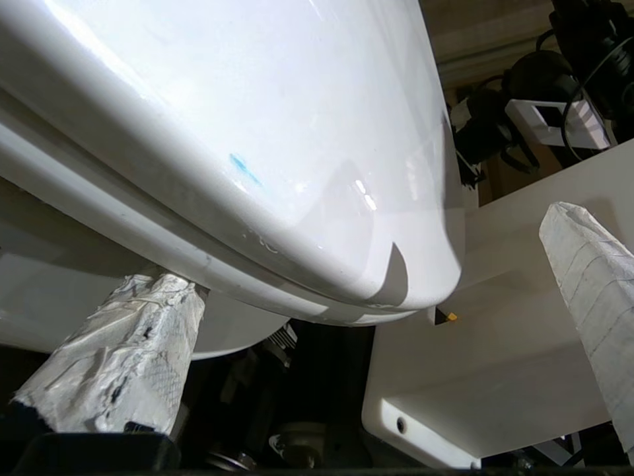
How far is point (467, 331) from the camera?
0.295m

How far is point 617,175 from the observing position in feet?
0.912

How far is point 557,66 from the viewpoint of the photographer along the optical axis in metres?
0.522

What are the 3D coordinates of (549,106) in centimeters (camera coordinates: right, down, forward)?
(29.6, -16.7, 52.8)

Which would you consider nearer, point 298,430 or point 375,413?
point 375,413

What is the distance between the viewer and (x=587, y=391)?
27.0cm

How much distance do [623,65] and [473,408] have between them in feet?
1.501

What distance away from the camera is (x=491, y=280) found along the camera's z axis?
31.9 centimetres

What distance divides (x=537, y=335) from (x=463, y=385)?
0.197 ft

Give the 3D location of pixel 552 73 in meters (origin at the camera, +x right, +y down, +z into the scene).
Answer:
(0.296, -0.207, 0.522)

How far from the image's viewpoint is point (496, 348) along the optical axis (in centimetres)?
27.2

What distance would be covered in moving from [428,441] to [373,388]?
0.197ft

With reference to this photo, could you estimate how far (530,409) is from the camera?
0.955ft

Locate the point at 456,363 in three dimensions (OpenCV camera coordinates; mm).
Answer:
(95, 86, 286)

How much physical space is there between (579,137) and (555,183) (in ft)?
0.897

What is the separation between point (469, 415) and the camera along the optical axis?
0.306 metres

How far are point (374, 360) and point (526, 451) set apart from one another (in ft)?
0.602

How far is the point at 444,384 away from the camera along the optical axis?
28.6cm
